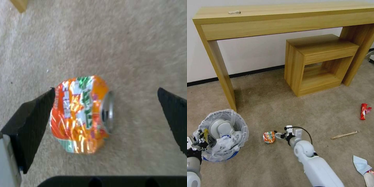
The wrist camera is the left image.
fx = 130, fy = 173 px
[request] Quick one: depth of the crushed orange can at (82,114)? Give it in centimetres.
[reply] 17.5 cm, roughly.
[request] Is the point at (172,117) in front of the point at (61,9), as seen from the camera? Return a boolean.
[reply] True
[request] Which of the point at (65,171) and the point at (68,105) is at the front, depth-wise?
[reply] Going with the point at (68,105).
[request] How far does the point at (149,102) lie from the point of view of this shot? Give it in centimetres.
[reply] I'd estimate 20.1 cm.
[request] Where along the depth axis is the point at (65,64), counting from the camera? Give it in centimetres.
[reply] Its depth is about 29.6 cm.
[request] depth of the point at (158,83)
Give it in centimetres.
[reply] Roughly 20.4 cm.
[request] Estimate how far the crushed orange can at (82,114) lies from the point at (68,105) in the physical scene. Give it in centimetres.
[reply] Just about 2.5 cm.
